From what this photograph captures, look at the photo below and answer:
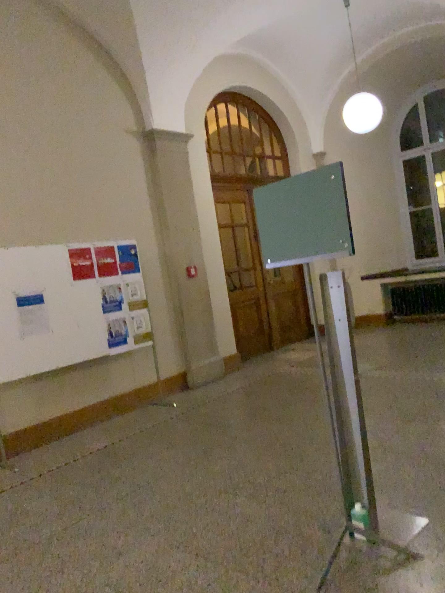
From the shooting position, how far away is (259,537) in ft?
8.63

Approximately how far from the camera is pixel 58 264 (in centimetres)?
487

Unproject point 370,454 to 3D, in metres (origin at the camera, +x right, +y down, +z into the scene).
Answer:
(1.05, 1.15, 3.46)

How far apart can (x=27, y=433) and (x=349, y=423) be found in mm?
3530

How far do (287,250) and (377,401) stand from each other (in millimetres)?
2926

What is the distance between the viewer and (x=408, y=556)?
2.30 meters

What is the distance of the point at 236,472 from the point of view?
3.53 metres

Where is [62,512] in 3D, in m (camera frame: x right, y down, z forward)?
(-1.06, 1.48, 3.28)

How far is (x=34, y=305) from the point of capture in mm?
4641

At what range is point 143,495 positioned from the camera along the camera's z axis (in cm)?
336

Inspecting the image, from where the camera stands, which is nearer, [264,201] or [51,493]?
[264,201]

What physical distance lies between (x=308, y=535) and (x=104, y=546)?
1.14m

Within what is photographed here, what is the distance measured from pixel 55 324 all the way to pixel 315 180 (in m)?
3.41

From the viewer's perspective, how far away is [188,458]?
12.9ft

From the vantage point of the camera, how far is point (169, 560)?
2545mm

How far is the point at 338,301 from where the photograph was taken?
2445 millimetres

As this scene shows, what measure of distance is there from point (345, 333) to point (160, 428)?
2.87m

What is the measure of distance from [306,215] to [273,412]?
9.95 feet

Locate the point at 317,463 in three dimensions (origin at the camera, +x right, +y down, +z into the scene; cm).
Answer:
(68, 122, 349)
